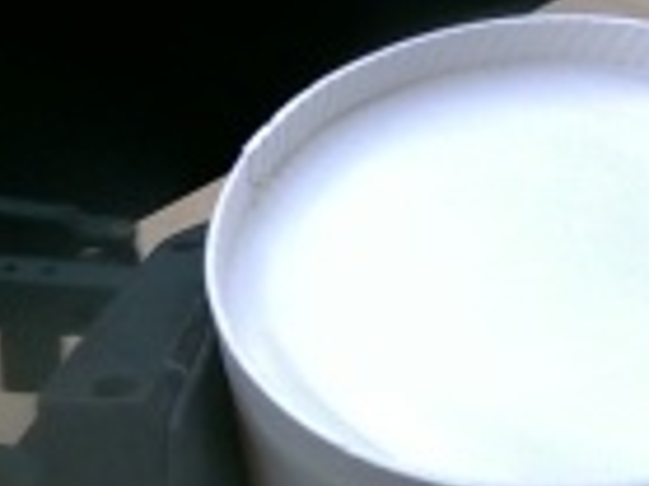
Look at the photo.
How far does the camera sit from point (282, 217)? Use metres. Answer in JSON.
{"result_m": 0.088}
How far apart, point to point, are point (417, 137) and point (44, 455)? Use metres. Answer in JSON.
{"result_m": 0.041}
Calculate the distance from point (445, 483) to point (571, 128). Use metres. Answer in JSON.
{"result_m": 0.039}
